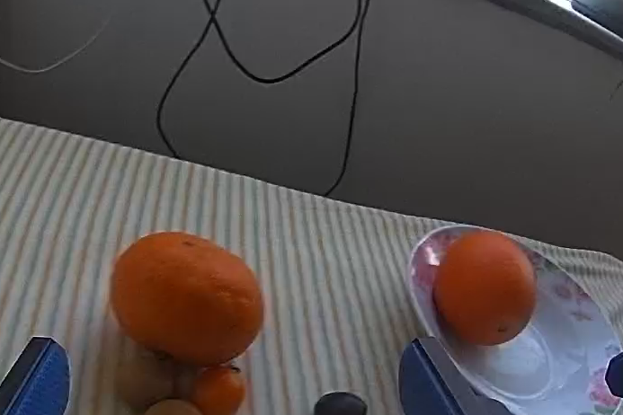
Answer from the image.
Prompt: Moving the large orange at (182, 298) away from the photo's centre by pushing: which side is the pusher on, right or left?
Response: right

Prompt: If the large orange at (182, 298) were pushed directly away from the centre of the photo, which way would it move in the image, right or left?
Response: left

